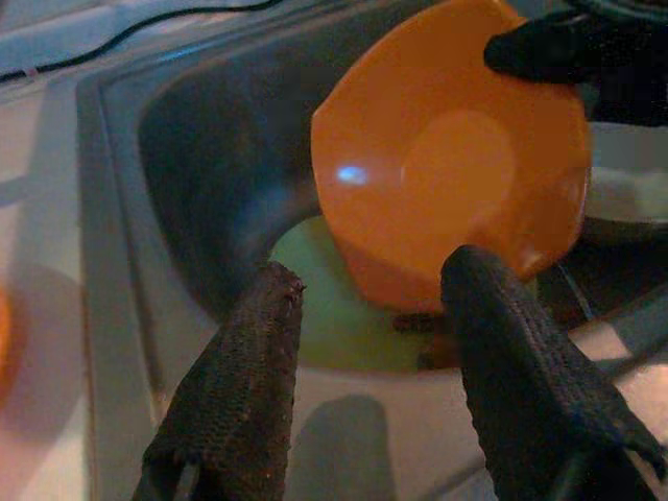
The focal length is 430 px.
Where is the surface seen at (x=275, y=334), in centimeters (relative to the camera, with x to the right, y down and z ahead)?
(-1.1, 1.5, 7.5)

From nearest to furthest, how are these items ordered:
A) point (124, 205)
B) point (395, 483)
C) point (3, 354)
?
point (395, 483)
point (3, 354)
point (124, 205)

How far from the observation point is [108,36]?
0.396 m

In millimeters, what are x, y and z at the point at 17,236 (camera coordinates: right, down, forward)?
(-177, -9, 233)

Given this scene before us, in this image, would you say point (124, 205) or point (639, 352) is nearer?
point (639, 352)

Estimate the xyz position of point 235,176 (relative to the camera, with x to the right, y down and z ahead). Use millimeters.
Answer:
(-95, -70, 397)

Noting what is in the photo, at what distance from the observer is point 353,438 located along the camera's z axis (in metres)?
0.116

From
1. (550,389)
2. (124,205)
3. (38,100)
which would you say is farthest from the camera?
(38,100)

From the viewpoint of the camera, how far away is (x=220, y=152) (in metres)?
0.378

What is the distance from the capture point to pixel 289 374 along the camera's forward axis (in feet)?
0.254

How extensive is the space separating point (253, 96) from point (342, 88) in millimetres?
107

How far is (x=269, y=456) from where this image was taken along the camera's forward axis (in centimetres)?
6.7

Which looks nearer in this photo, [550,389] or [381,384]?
[550,389]

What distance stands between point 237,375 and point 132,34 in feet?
1.461

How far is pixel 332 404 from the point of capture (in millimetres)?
123

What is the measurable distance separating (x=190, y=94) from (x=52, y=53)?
150 mm

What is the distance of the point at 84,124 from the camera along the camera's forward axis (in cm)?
30.9

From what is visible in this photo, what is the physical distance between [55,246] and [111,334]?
0.281ft

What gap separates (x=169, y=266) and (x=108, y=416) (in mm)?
73

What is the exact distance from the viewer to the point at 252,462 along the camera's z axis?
0.202 feet

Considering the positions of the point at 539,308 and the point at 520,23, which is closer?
the point at 539,308

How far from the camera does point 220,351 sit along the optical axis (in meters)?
0.069

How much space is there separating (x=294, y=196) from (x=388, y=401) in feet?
1.112
